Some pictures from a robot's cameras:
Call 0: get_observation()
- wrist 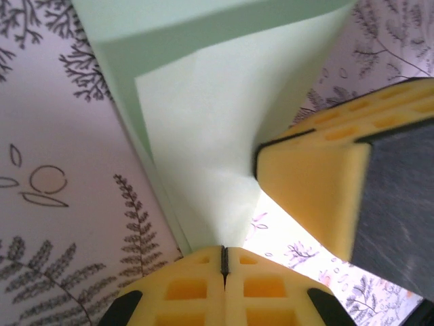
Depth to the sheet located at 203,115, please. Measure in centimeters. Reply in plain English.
Roughly 8.2 cm from the viewpoint.
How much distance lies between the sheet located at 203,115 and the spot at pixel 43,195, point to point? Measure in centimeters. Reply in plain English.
roughly 4.8 cm
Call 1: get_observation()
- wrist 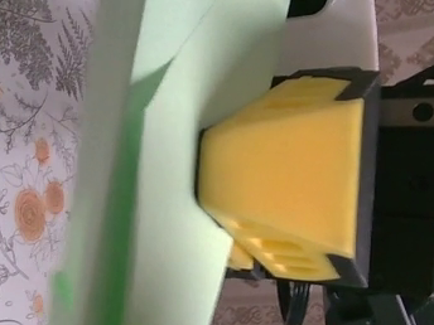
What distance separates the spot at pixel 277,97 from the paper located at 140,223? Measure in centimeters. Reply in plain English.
5.5 cm
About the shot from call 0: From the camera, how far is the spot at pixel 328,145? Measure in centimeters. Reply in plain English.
About 7.1 cm.
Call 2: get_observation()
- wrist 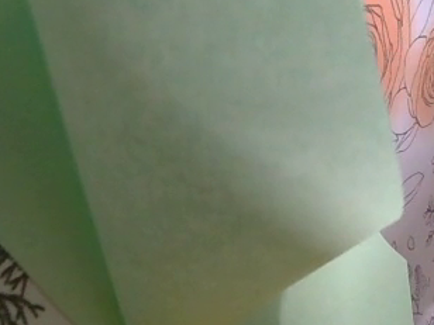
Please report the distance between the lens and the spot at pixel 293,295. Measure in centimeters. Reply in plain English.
Roughly 9.3 cm.
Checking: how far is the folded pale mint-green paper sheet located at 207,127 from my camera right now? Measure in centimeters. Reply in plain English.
Roughly 7.0 cm.
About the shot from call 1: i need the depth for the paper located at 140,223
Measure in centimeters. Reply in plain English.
Estimated at 7.7 cm.
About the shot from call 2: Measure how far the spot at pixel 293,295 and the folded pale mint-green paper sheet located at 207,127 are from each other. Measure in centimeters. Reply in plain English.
Just about 3.8 cm.
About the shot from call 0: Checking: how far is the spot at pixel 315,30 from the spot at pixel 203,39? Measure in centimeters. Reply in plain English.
5.1 cm or so.
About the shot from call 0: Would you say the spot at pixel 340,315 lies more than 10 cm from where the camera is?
No.
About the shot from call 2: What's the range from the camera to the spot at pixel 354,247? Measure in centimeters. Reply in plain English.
Approximately 9.6 cm.
